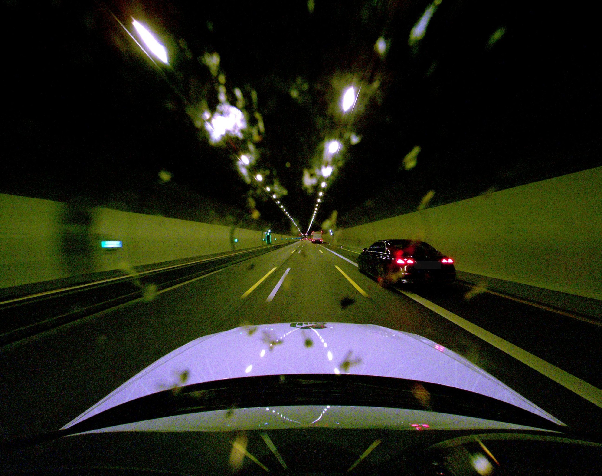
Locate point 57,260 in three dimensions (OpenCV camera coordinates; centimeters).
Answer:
(-978, 94, 888)

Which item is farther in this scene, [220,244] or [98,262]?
[220,244]

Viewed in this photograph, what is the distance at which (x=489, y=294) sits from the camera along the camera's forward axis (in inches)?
237

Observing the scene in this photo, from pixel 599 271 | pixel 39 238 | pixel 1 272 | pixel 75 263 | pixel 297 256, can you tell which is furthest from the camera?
pixel 297 256

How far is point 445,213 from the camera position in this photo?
1078 cm

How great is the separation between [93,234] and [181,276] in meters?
6.07

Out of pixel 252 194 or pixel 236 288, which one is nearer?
pixel 236 288

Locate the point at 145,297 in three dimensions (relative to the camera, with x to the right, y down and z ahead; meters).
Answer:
(-4.15, 1.55, 5.83)

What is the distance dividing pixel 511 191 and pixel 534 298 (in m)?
3.59

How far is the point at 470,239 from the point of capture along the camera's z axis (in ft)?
30.6

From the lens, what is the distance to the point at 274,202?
121ft

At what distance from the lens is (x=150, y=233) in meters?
14.4

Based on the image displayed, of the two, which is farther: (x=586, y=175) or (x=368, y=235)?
(x=368, y=235)

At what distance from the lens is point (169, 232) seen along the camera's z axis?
643 inches

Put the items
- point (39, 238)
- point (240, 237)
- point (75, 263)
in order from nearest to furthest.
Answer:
point (39, 238)
point (75, 263)
point (240, 237)

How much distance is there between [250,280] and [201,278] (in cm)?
206

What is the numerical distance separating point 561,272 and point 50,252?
16823 mm

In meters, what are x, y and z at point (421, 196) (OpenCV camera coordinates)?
(6.28, -2.16, 12.17)

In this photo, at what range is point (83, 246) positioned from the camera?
10054 millimetres

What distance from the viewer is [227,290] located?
658cm

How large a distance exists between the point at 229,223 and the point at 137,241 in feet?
49.1

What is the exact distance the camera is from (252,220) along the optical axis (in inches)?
1472

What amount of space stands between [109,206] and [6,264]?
4.43 meters
